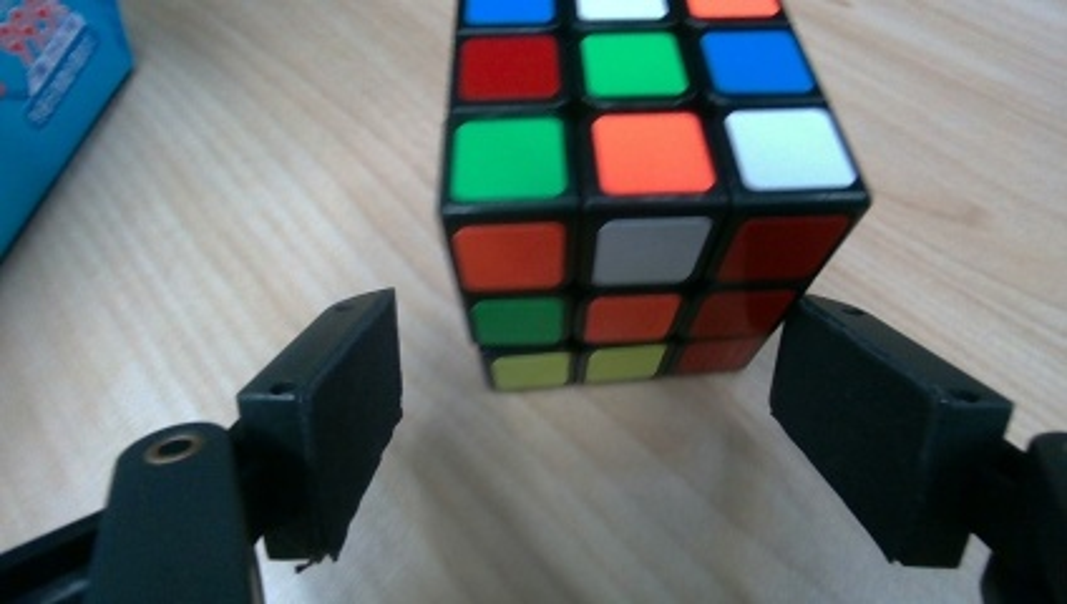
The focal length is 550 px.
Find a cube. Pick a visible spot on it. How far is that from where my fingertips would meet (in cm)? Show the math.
Where the fingertips would meet: at (575, 343), depth ≈ 11.2 cm
Cube: at (642, 190), depth ≈ 6.9 cm
Forward = object depth - fingertip depth = 6.9 - 11.2 = -4.3 cm
Right of the fingertips ≈ 0.5 cm
Down from the fingertips ≈ -2.3 cm
Distance = sqrt(forward^2 + right^2 + down^2) = sqrt((-4.3)^2 + 0.5^2 + (-2.3)^2) = 4.9 cm
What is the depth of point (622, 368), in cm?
10.9
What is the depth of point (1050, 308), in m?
0.124
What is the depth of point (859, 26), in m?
0.180
